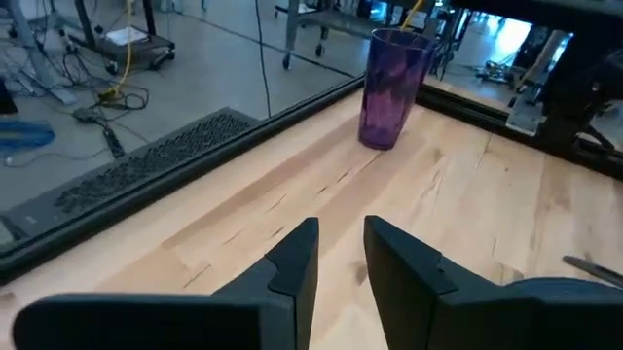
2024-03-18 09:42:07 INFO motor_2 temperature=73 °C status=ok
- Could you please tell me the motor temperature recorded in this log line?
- The recorded motor temperature is 73 °C.
- From the camera, how far is the cup at (391, 87)?
- Around 0.42 m.
- depth from camera for pixel (51, 177)
- It's about 1.47 m away.
- Depth-wise, which is further back, pixel (25, 138) or pixel (87, 200)?
- Pixel (25, 138) is deeper.
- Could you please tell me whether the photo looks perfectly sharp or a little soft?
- A little soft
- Now determine: pixel (111, 17) or pixel (211, 92), which is farther from the camera?
- Pixel (111, 17) lies farther out.
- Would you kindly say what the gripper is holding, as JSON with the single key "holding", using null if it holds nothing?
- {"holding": null}
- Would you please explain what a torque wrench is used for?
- A torque wrench is used to tighten a bolt or nut to a specific torque.
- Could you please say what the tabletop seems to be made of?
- Light-coloured wood
